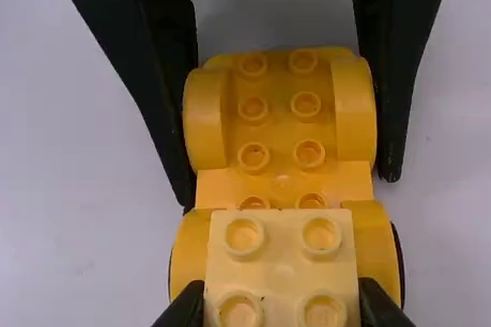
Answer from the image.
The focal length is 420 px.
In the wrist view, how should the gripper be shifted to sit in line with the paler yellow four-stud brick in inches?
Left 0.1 inches, up 0.3 inches
